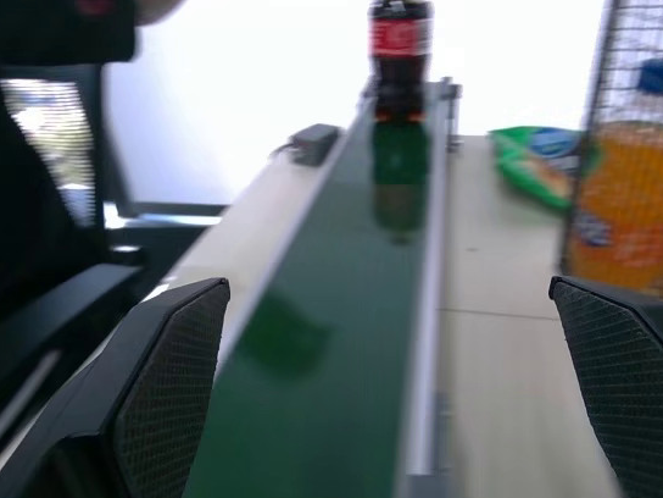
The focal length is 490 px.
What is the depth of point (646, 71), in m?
0.259
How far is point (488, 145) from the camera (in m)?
0.622
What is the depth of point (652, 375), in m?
0.070
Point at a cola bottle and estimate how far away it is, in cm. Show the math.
Location: (400, 16)
Edges: (372, 57), (428, 57)
Span in the image = 428 − 372 = 56 px
Physical span ≈ 5.7 cm
Distance = focal length × physical span ÷ span in the image = 490 × 5.7 ÷ 56 = 49.9 cm
